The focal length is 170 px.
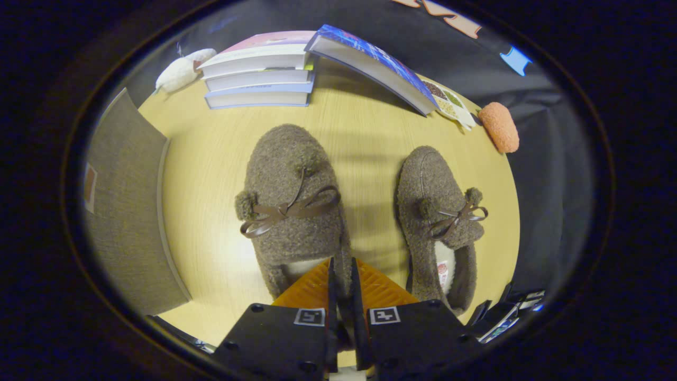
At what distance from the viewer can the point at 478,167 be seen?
0.29 metres

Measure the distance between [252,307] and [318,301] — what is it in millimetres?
36

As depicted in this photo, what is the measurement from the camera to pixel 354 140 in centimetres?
21.7

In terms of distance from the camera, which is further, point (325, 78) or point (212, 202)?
point (325, 78)

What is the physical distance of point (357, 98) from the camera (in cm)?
24.8

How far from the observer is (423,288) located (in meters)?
0.14

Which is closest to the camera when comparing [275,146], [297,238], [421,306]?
[421,306]

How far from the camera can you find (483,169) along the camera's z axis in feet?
0.98

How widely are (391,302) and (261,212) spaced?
0.341ft

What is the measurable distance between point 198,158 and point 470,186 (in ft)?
1.45

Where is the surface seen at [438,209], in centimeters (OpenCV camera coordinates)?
(8.9, 1.3, 14.3)

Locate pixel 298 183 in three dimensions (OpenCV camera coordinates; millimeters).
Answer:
(-31, -11, 119)

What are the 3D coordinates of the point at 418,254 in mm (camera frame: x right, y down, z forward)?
(75, 64, 150)

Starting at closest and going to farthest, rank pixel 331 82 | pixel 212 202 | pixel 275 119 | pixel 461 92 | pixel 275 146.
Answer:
1. pixel 275 146
2. pixel 212 202
3. pixel 275 119
4. pixel 331 82
5. pixel 461 92

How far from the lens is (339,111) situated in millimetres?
228

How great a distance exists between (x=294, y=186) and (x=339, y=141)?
122 mm

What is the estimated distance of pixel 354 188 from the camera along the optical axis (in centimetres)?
19.7

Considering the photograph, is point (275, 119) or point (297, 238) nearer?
point (297, 238)

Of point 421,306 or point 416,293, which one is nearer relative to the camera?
point 421,306

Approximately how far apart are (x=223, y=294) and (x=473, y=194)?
11.38 inches

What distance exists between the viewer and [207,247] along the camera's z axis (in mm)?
137

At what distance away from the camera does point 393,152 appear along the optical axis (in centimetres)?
22.9

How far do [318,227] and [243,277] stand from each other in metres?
0.12
